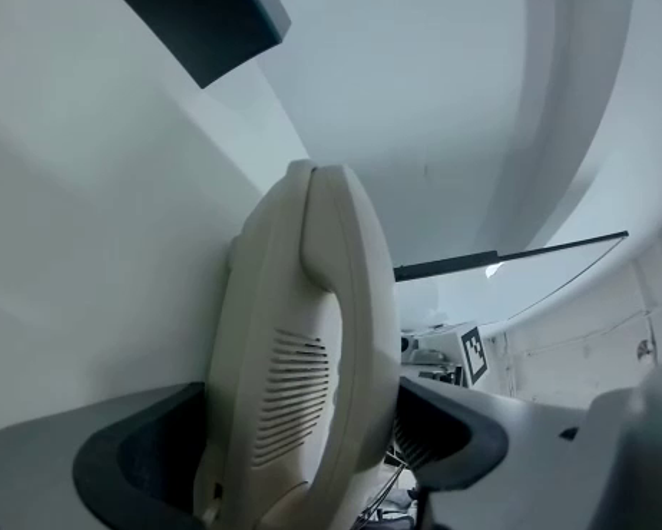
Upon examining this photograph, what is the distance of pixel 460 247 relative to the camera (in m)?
1.000

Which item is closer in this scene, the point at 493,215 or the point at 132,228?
the point at 132,228

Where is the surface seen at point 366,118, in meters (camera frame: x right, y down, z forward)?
(0.092, -0.356, 0.478)

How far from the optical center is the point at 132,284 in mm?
75

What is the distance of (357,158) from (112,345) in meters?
0.642

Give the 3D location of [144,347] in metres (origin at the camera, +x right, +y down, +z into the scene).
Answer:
(-0.086, 0.038, 0.074)

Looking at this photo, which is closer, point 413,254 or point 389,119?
point 389,119

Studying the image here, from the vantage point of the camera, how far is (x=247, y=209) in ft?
0.583

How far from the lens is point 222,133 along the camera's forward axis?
0.510 ft

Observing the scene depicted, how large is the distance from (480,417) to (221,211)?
176mm

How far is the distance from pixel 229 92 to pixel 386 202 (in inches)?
25.31

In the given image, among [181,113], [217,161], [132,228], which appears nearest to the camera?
[132,228]

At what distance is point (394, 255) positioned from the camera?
3.476 ft

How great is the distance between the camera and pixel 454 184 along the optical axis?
0.660 metres

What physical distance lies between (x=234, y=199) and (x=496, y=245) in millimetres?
1230

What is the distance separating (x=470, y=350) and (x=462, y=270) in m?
0.331

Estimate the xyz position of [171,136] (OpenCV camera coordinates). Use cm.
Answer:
(-9.8, -8.4, 10.5)

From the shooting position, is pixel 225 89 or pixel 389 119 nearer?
pixel 225 89

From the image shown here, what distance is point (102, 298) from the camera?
5.9 centimetres

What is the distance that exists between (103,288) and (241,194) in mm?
133

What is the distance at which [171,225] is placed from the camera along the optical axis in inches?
3.97

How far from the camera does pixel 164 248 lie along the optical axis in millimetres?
95

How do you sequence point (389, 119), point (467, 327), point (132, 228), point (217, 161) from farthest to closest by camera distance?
point (389, 119), point (467, 327), point (217, 161), point (132, 228)
